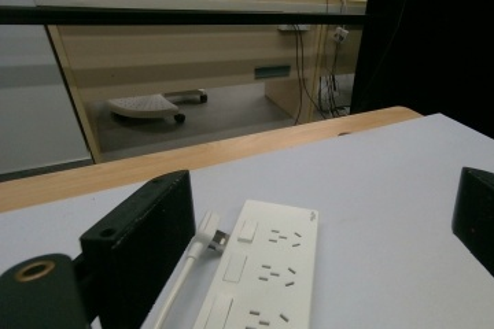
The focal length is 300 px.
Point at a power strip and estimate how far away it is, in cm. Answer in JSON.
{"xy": [261, 287], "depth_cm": 25.1}
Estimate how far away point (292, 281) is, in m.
0.259
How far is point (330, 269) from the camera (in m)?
0.302
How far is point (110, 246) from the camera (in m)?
0.060
